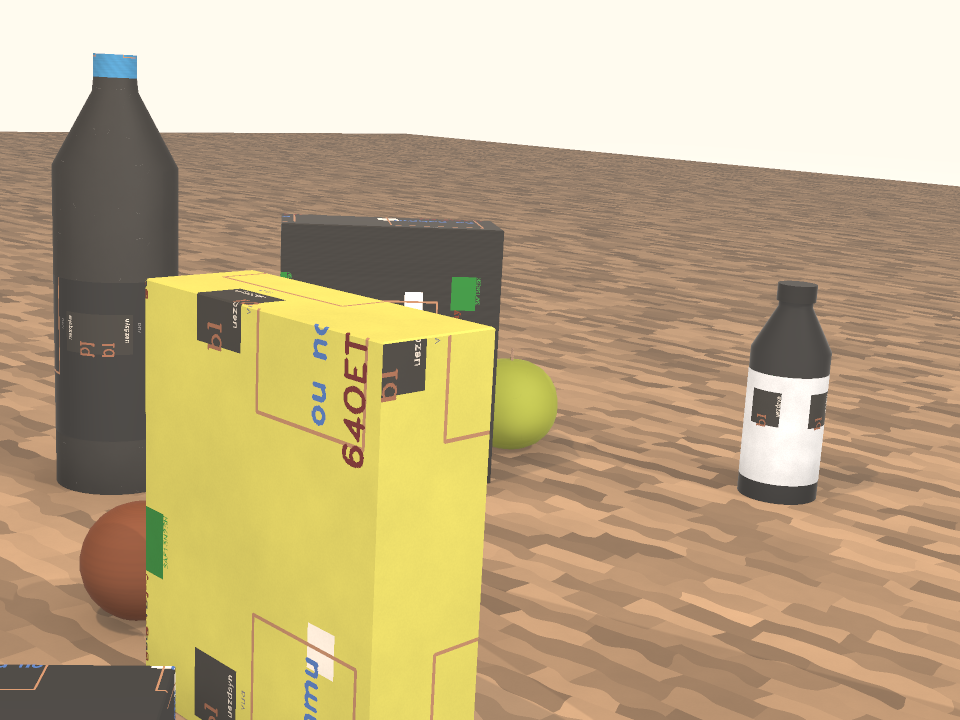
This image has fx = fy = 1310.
Along the viewing direction, how far away is the bottle at [786, 402]?
[A] 992 millimeters [B] 632 millimeters
A
How far does the camera sit from the box at [313, 500]?
[A] 956 millimeters [B] 537 millimeters
B
Looking from the camera, how much further away is pixel [345, 143] than pixel [323, 526]?
[A] 686 millimeters [B] 5074 millimeters [C] 2604 millimeters [D] 1336 millimeters
B
Pixel [12, 669] and pixel [888, 486]: which of them is farther from the lens?
[A] pixel [12, 669] [B] pixel [888, 486]
B
Which is the more faraway one, pixel [309, 237] or pixel [472, 662]?
[A] pixel [309, 237] [B] pixel [472, 662]
A
What's the z-distance of pixel [233, 537] from the camera?
[A] 583 millimeters [B] 299 millimeters
A
How much is the distance from the bottle at [786, 402] to the box at [313, 500]?
[A] 1165 millimeters [B] 545 millimeters
B
